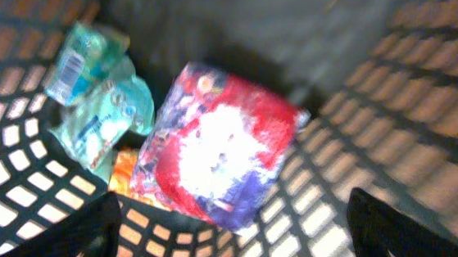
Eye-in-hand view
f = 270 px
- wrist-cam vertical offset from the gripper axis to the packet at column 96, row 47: 2.0 centimeters up
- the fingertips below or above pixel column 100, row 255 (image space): above
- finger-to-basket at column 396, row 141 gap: 12.9 centimeters
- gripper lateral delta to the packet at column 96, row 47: 12.1 centimeters to the left
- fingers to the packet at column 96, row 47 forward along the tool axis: 16.1 centimeters
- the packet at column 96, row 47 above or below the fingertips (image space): above
